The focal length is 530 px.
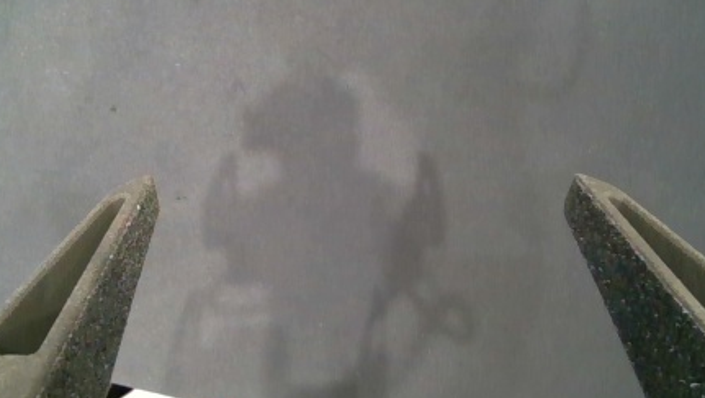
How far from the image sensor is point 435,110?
0.289m

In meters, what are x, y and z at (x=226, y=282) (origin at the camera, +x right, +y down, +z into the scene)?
(-0.072, 0.047, 0.296)

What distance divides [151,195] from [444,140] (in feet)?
0.666

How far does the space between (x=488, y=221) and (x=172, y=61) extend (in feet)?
0.627

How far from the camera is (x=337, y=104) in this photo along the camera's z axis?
0.282m

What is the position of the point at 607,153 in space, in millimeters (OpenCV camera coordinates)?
(139, -25, 303)

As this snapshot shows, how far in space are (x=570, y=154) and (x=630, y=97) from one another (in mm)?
43

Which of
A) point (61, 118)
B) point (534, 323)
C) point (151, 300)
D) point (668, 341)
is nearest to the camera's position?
point (668, 341)

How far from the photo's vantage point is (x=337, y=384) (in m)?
0.316

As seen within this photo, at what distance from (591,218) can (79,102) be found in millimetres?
252

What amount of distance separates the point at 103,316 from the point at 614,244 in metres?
0.096

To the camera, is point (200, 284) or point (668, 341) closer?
point (668, 341)

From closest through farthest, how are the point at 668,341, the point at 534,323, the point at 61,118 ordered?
the point at 668,341, the point at 61,118, the point at 534,323

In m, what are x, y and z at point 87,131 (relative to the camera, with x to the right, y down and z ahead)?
(-0.140, -0.036, 0.272)

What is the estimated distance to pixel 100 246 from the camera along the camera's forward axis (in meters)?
0.094

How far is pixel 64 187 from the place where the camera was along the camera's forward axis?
0.276 metres

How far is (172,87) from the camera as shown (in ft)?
0.892

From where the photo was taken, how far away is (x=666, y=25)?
292 mm

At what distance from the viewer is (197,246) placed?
0.290 metres

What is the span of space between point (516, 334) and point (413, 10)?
194 mm

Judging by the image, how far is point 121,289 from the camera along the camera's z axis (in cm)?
9.8

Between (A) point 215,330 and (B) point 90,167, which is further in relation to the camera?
(A) point 215,330
